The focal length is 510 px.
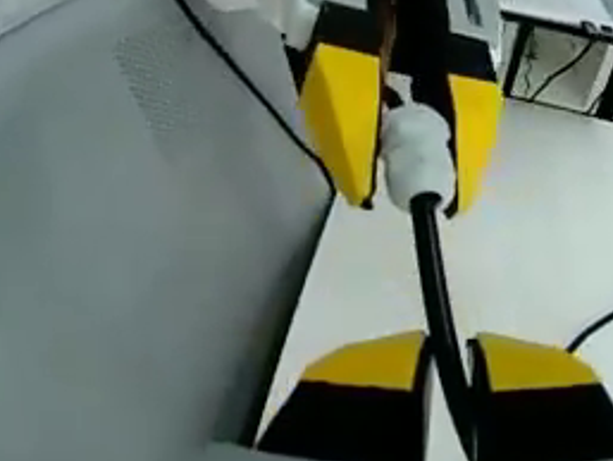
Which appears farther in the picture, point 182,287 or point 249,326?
point 249,326

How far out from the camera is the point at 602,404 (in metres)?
0.07

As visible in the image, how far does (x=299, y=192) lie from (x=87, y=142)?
213 mm

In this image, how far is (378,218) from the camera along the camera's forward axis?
1.478 ft

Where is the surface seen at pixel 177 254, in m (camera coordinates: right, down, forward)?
(-0.083, 0.018, 0.316)

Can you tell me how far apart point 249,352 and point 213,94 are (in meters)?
0.18

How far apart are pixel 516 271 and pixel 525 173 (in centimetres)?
14.3

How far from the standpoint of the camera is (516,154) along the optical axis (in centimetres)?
52.0

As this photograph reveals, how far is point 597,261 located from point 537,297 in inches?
3.30

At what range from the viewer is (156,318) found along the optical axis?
299mm

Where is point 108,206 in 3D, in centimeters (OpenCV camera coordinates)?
(-11.2, -0.7, 26.7)

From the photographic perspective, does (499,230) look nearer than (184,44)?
No

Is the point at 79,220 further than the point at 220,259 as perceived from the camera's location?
No

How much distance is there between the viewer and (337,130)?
0.14 m

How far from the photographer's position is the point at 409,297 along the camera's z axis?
0.39 meters

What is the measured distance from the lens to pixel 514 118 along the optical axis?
1.871ft

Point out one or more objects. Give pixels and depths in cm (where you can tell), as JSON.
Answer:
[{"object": "cable", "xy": [437, 280]}, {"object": "gland", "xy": [416, 163], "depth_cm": 13.0}]

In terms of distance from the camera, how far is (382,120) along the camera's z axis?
140 mm
